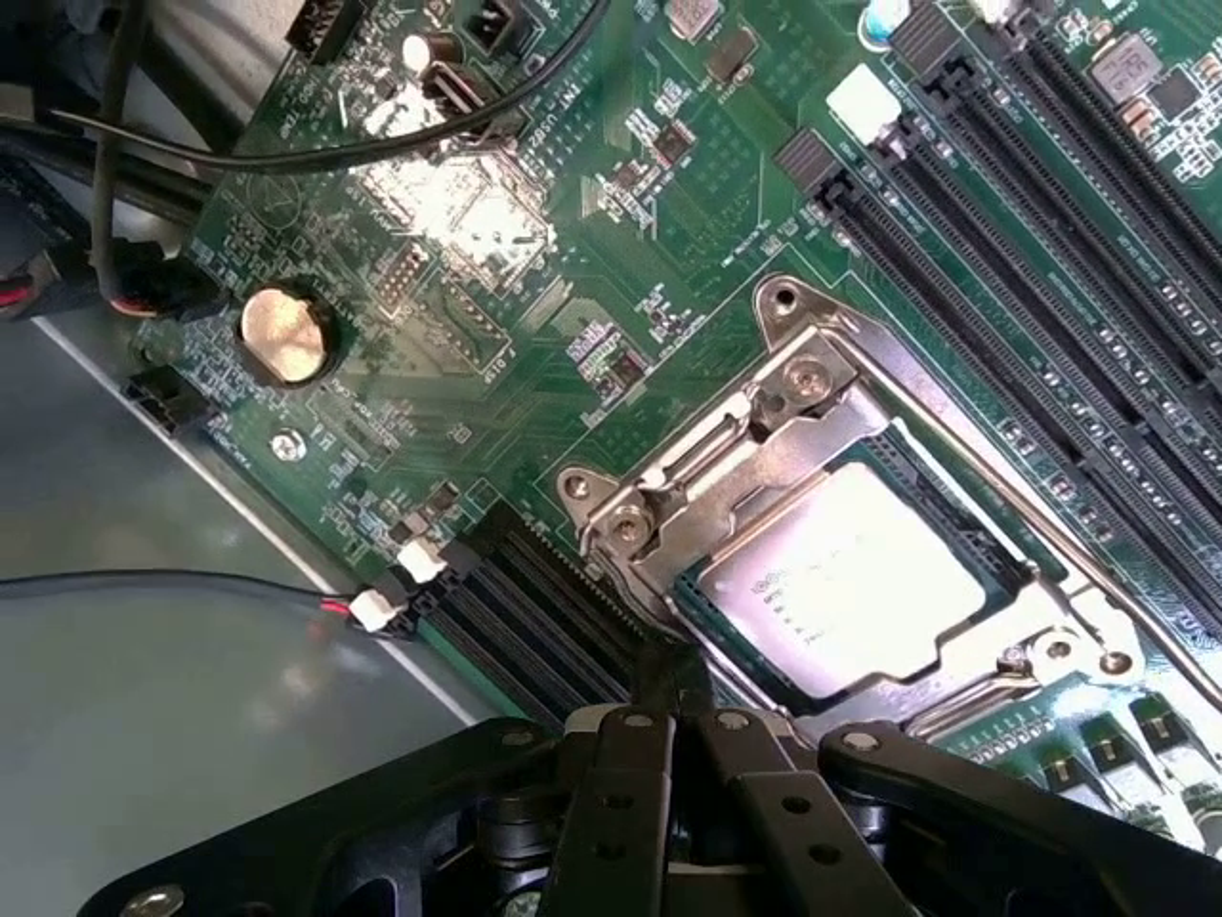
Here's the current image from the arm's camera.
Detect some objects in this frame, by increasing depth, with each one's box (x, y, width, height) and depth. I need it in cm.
white cable connector: [827, 65, 76, 80]; 10.3 cm
black memory slot: [947, 96, 260, 307]; 11.2 cm
black memory slot: [1006, 34, 216, 287]; 11.3 cm
black memory slot: [884, 145, 338, 394]; 11.8 cm
black memory slot: [817, 174, 405, 462]; 13.0 cm
metal CPU socket bracket: [556, 275, 666, 461]; 13.1 cm
black cable: [92, 0, 55, 302]; 13.5 cm
black cable: [0, 569, 351, 39]; 13.6 cm
green motherboard: [136, 0, 1086, 776]; 14.4 cm
white cable connector: [397, 537, 50, 48]; 15.6 cm
white cable connector: [349, 590, 56, 42]; 16.6 cm
black cable: [0, 128, 202, 99]; 16.7 cm

